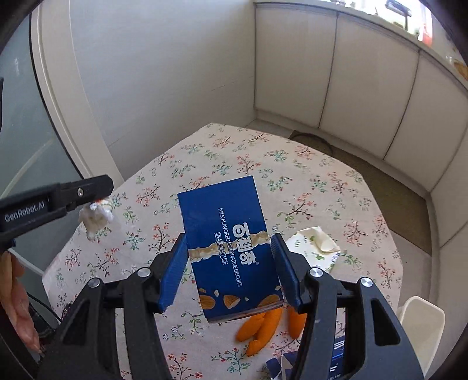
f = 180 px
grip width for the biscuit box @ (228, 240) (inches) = 2.1
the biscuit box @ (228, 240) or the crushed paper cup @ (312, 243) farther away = crushed paper cup
